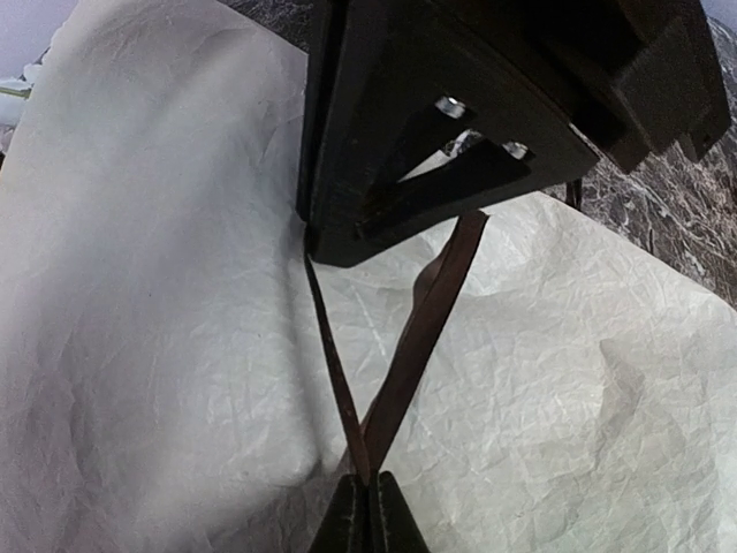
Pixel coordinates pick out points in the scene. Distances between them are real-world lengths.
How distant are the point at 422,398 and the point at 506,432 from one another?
0.03 m

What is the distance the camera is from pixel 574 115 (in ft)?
0.21

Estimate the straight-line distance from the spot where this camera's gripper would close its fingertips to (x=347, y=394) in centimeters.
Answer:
2.7

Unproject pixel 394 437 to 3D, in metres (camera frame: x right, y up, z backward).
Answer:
(0.010, -0.045, -0.104)

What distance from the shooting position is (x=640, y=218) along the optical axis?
15.6cm

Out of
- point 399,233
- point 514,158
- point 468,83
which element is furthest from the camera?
point 399,233

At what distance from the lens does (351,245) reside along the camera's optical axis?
0.358ft

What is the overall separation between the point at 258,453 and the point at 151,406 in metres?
0.04

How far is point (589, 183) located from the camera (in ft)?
0.54

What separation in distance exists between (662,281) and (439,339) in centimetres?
9.4

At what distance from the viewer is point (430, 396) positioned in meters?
0.11

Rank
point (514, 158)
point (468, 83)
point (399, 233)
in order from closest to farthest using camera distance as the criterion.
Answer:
1. point (468, 83)
2. point (514, 158)
3. point (399, 233)

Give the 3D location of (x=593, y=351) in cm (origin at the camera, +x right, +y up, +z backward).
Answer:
(7.8, -2.4, -11.4)

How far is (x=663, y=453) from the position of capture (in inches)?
3.91

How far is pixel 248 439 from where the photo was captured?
0.331 ft

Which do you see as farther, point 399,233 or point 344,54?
point 399,233

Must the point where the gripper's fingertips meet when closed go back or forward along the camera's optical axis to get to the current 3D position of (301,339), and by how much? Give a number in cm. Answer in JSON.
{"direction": "forward", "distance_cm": 2.3}

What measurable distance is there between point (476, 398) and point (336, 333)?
46 mm

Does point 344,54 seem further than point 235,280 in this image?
No

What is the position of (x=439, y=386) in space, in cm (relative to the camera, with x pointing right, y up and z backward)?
(2.4, -3.2, -11.1)

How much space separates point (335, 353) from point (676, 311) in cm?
12.5

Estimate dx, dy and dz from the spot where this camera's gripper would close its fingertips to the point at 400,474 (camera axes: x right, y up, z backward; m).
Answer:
(0.009, 0.000, -0.007)

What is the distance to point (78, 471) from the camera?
9.0 cm

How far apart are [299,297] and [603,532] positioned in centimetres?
12.4

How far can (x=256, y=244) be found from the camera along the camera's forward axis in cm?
12.7

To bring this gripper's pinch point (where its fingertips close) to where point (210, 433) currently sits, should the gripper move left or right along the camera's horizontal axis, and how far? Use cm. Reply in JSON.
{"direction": "left", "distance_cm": 4.4}
